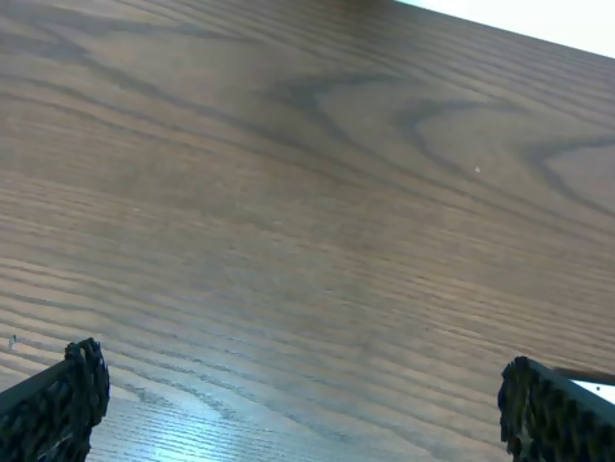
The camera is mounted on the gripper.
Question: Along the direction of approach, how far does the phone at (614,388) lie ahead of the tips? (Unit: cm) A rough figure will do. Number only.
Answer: 17

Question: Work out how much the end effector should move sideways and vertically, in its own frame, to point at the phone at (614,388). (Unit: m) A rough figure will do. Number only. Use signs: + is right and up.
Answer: 0.24, -0.18

